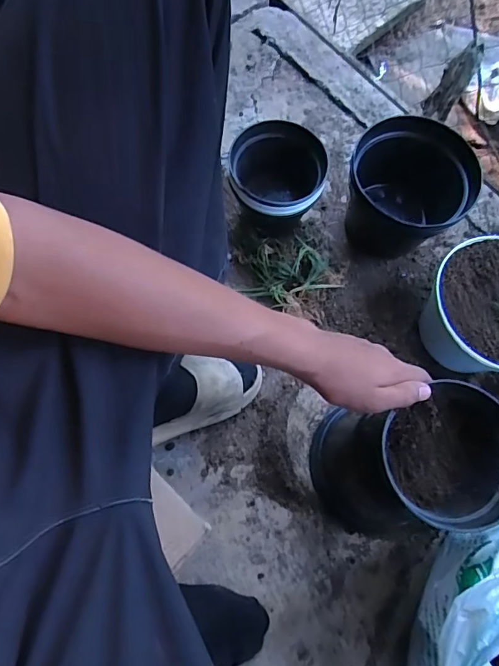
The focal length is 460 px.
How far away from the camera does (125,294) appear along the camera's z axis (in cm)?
26.9

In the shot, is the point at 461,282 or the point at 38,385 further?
the point at 461,282

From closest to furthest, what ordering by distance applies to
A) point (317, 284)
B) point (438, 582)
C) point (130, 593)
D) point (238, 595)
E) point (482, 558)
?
point (130, 593) < point (482, 558) < point (438, 582) < point (238, 595) < point (317, 284)

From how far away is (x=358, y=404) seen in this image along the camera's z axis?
0.41m

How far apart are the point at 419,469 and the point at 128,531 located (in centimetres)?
28.7

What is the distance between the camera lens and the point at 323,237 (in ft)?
2.37

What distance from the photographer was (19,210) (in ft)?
0.80

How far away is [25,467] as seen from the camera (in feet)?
0.98

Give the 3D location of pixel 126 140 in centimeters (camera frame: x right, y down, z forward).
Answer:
(-7.9, -12.3, 29.8)

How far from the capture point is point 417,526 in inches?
22.50

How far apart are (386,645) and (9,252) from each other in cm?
61.3

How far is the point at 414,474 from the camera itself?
1.489ft

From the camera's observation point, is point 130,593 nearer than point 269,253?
Yes

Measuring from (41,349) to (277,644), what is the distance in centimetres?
47.7

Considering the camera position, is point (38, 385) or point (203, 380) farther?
point (203, 380)

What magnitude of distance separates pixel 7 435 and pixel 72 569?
0.311 feet

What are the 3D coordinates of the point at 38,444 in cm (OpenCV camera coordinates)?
(-13.7, 7.3, 30.3)

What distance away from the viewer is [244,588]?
0.58 m

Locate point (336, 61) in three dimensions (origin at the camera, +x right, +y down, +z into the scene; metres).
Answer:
(0.155, -0.484, 0.822)

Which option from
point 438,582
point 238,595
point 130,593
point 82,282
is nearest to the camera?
point 82,282

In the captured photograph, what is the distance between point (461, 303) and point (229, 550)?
16.81 inches

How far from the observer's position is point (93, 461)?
12.26 inches

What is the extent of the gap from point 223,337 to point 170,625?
0.627 ft
